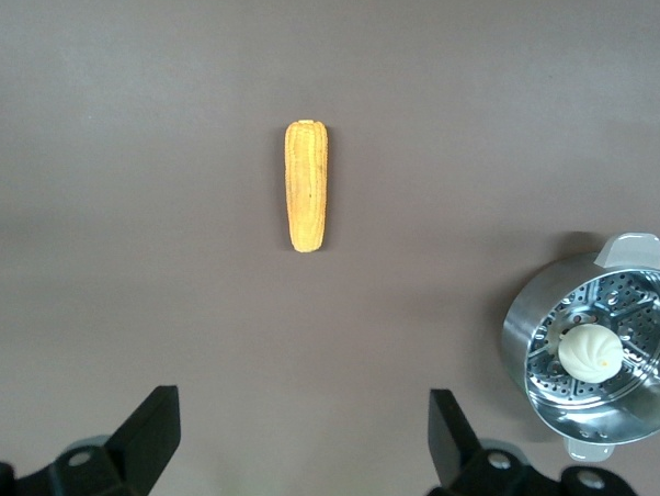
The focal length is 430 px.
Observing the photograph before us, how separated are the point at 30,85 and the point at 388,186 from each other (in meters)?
0.451

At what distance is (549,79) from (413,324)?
353 millimetres

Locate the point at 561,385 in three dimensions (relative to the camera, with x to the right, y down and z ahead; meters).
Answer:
(0.333, 0.198, 0.601)

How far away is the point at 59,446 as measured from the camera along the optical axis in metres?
0.636

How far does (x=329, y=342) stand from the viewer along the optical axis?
0.592 metres

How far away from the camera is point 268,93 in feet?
1.672

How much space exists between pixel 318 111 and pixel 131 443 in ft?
1.502

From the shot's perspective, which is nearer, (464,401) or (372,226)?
(372,226)

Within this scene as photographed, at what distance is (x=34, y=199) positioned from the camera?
543mm

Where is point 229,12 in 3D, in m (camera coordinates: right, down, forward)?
(-0.116, -0.273, 0.487)

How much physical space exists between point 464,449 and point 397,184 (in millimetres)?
447

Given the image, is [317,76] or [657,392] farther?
[657,392]

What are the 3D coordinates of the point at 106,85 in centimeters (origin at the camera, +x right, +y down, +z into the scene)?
(-26.8, -19.6, 50.8)

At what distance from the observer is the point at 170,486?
0.654m

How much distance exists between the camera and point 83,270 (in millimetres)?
567

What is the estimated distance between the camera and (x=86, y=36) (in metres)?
0.494

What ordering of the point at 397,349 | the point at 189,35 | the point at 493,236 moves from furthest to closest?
the point at 397,349 > the point at 493,236 > the point at 189,35

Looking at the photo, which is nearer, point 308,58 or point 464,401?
point 308,58

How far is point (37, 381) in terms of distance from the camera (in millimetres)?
608

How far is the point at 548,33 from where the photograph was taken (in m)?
0.490

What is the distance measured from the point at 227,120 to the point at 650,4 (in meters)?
0.515

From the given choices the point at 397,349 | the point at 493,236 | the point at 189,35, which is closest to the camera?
the point at 189,35

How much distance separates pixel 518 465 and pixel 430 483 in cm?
64.1
